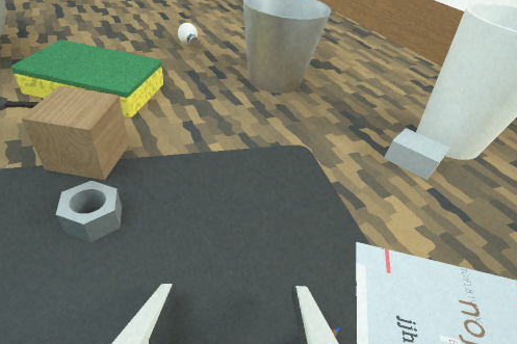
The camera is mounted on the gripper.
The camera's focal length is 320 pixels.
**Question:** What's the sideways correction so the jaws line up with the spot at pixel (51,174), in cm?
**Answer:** I need to move sideways to line up with the spot at pixel (51,174), and the move is 13.6 cm to the left.

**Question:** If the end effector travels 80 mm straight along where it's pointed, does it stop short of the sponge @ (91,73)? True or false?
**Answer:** True.

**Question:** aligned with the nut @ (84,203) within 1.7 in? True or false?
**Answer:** False.

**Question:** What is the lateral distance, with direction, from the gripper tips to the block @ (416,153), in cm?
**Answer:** For the fingers to line up with the block @ (416,153), the hand should shift 14.1 cm to the right.

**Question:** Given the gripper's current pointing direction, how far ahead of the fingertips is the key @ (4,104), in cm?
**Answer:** Depth-wise, along the approach, the key @ (4,104) lies in front of the fingers by 14.4 cm.

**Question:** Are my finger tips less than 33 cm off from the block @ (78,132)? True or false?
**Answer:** True.

